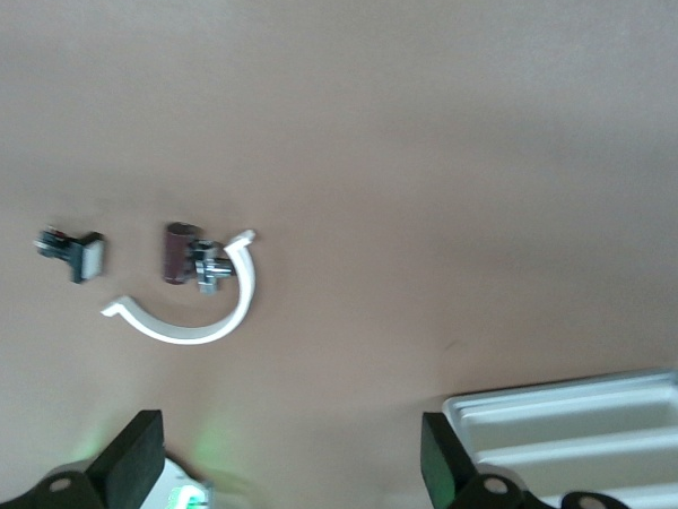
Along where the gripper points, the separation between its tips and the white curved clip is 34.4 centimetres.
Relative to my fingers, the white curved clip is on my left.
